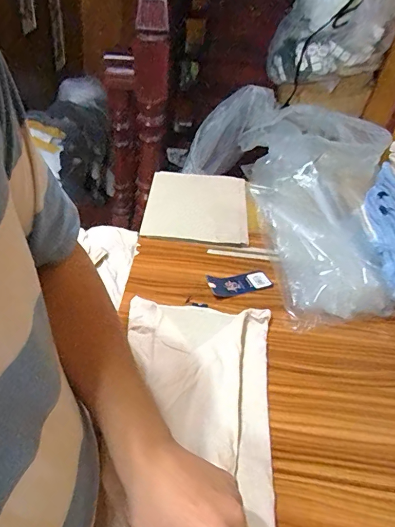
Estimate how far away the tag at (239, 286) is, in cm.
69.8
